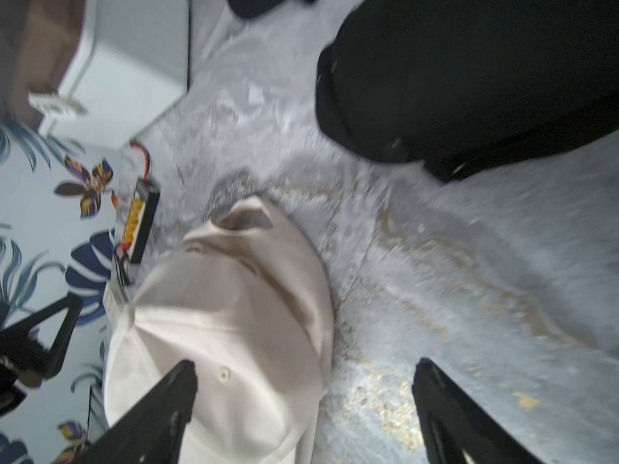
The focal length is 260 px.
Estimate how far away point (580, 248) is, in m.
0.138
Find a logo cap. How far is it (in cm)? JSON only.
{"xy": [489, 80], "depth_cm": 11.8}
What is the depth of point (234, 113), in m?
0.340
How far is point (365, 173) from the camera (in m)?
0.218
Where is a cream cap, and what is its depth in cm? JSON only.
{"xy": [228, 300], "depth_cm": 19.1}
